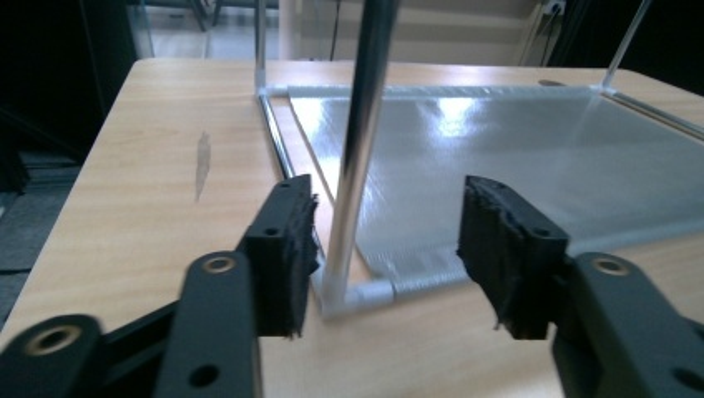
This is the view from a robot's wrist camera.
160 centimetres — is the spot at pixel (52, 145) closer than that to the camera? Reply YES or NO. YES
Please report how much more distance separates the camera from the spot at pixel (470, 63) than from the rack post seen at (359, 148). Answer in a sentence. Depth-wise, the spot at pixel (470, 63) exceeds the rack post seen at (359, 148) by 171.0 centimetres.
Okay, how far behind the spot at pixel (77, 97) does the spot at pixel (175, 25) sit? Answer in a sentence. Measured from the camera, the spot at pixel (175, 25) sits behind the spot at pixel (77, 97) by 184.4 centimetres.
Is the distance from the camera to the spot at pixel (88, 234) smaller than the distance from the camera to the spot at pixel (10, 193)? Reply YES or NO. YES
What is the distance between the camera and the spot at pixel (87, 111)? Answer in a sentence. Relative to the camera, the spot at pixel (87, 111) sits at a depth of 117.2 centimetres.
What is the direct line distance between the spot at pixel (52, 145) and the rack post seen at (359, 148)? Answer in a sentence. A string stretched from the spot at pixel (52, 145) to the rack post seen at (359, 148) would measure 143.5 centimetres.
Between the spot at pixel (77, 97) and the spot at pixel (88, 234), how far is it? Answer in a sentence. The segment joining the spot at pixel (88, 234) and the spot at pixel (77, 97) has a length of 125.2 centimetres.
